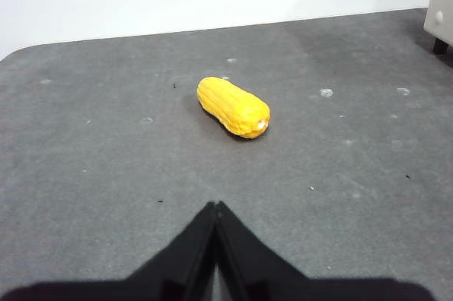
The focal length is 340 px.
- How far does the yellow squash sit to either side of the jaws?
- right: 3 centimetres
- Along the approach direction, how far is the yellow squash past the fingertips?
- approximately 23 centimetres
